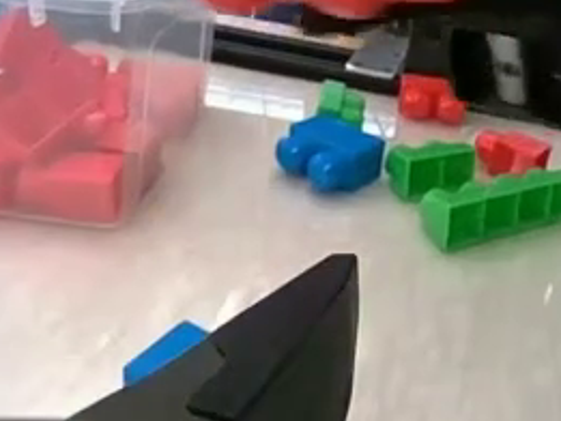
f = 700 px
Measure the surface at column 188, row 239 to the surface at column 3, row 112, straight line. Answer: 4.9 inches
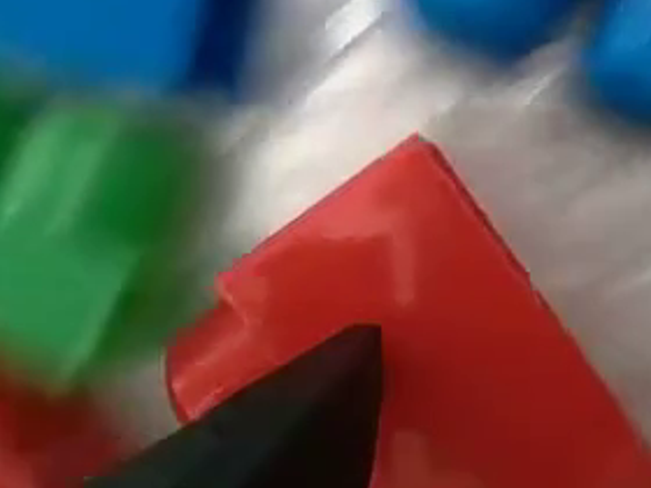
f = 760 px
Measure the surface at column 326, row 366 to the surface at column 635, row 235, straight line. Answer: 2.8 inches
